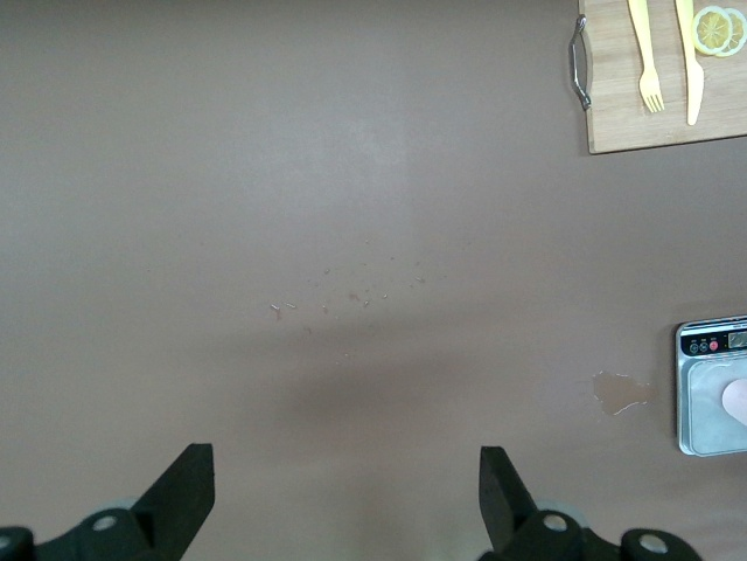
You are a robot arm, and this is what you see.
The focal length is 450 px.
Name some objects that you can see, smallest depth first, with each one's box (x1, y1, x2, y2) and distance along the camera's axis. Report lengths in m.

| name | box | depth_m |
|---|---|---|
| lemon slice | [692, 6, 733, 55] | 0.594 |
| wooden knife | [675, 0, 704, 125] | 0.600 |
| wooden tray | [579, 0, 747, 153] | 0.605 |
| silver digital kitchen scale | [676, 316, 747, 457] | 0.647 |

